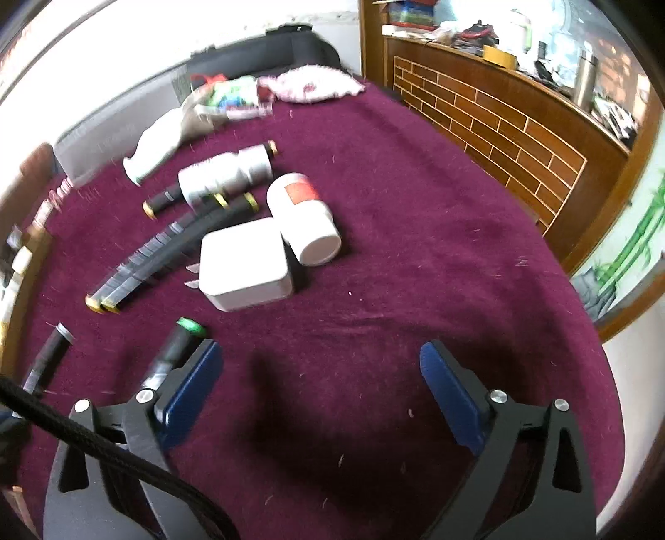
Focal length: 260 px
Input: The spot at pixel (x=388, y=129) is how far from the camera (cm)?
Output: 26 cm
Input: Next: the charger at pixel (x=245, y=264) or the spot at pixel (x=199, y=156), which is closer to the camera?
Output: the charger at pixel (x=245, y=264)
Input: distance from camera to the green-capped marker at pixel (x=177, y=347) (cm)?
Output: 12 cm
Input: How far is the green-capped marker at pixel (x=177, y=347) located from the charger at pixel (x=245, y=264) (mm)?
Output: 62 mm
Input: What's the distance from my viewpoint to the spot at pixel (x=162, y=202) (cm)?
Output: 20 cm
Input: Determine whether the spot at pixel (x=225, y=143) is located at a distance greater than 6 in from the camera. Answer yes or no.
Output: yes
